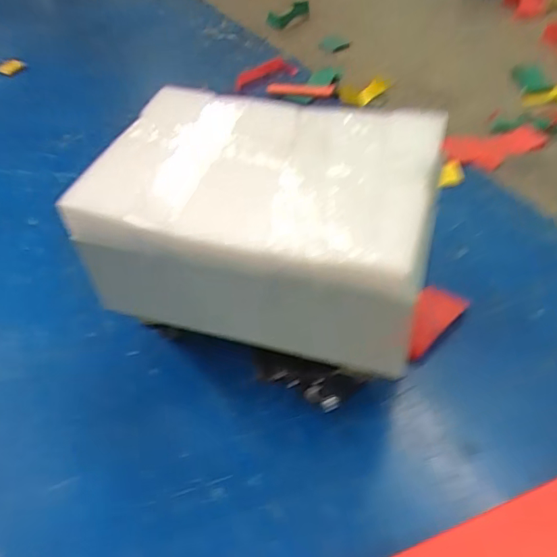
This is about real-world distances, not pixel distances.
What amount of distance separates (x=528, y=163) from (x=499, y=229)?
0.18m

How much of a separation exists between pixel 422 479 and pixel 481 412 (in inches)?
4.12

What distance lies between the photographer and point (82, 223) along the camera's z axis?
439 mm

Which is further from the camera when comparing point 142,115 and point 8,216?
point 8,216

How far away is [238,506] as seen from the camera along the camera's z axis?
474 mm

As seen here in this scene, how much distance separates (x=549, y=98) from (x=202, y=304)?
80.8cm

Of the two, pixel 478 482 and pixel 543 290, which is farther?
pixel 543 290

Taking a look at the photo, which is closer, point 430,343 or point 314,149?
point 314,149

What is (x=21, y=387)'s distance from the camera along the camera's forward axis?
1.928ft

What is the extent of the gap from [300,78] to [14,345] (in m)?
0.80

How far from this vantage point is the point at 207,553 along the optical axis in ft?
1.46

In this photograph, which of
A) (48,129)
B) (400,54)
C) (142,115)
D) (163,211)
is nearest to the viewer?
(163,211)

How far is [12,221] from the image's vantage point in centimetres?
82.8

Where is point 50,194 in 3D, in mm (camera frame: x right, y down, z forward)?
(-385, -142, 852)

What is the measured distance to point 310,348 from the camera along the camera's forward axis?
1.522 ft

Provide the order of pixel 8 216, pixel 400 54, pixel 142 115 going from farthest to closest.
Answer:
pixel 400 54 > pixel 8 216 > pixel 142 115

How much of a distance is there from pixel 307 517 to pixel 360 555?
2.19 inches

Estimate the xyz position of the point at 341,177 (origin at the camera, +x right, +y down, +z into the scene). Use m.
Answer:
(0.055, -0.088, 0.448)

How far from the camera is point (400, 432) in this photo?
1.678ft

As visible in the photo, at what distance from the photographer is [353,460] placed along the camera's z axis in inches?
19.54

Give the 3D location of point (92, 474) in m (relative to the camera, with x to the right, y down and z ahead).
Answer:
(-0.190, 0.201, 0.513)

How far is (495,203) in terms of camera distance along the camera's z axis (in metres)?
0.76

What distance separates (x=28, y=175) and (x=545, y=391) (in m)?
0.87
